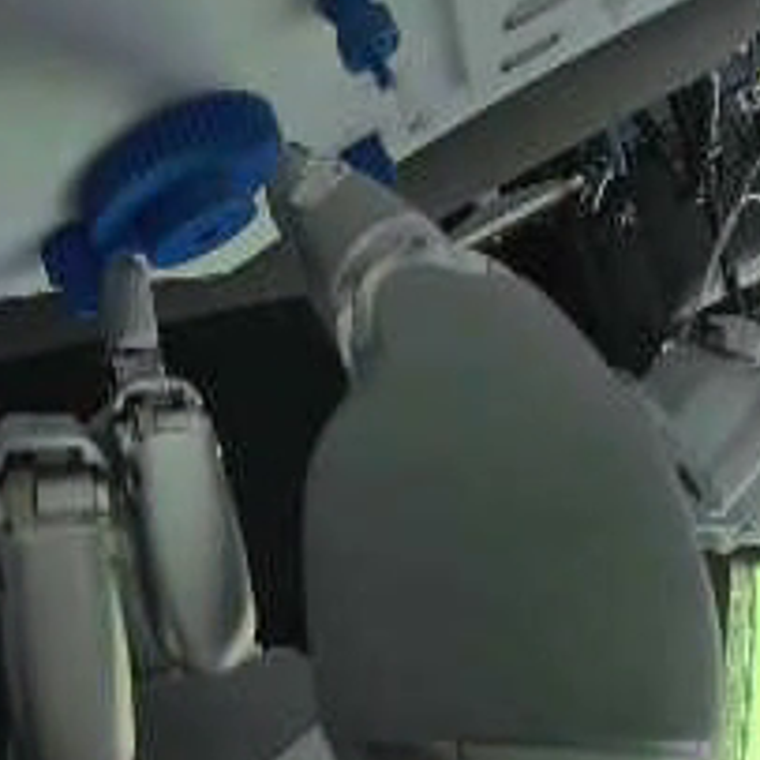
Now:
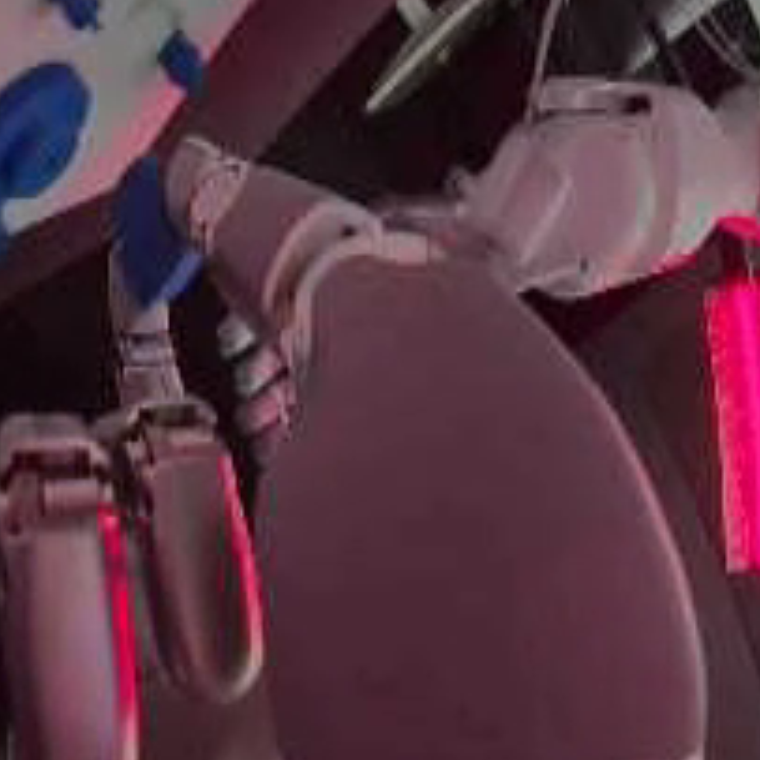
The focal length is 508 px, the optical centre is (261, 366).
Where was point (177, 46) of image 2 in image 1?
[371, 149]
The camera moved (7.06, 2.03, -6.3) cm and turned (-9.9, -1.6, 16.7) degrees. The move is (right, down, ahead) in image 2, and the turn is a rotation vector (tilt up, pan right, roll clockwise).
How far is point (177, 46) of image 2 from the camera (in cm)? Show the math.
Same point in image 1: (371, 149)
Lens distortion: too large to triangulate
Depth ~ 25.0 cm
